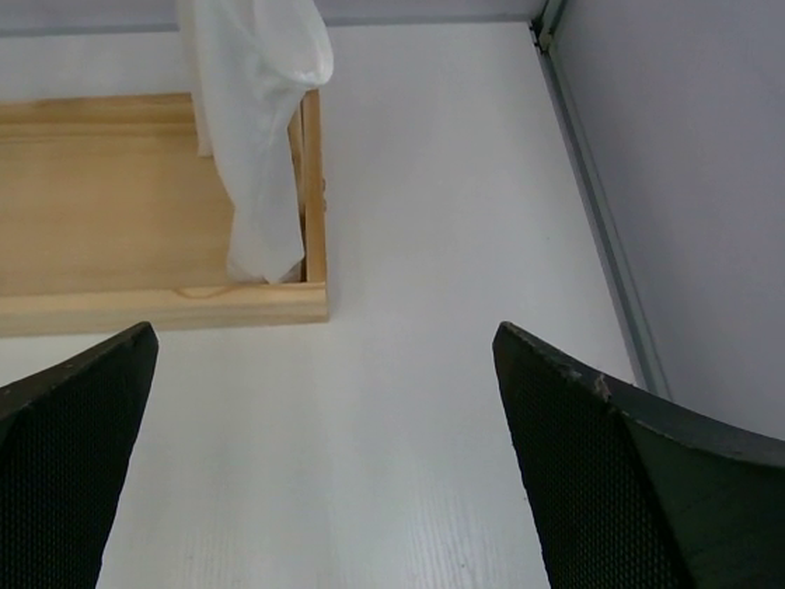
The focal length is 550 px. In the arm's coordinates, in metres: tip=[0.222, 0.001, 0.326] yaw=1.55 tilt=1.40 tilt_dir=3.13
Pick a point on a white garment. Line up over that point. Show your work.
White garment: at (257, 42)
Going straight down, the gripper lands at: (330, 491)
Offset right in the image ≈ -0.028 m
Offset up in the image ≈ 0.121 m
Image right, in the arm's axes = (cos(yaw), sin(yaw)) = (cos(1.55), sin(1.55)) = (0.021, 1.000)
Image up, in the arm's axes = (-sin(yaw), cos(yaw)) = (-1.000, 0.021)
Move = offset right × image right + offset up × image up = -0.028 × (0.021, 1.000) + 0.121 × (-1.000, 0.021) = (-0.122, -0.025) m
Goal = tip + move = (0.222, 0.001) + (-0.122, -0.025) = (0.100, -0.024) m
Distance to move = √((-0.122)² + (-0.025)²) = 0.125 m
Lined up before moving (within 0.02 m)? 0.125 ≥ 0.02, so no
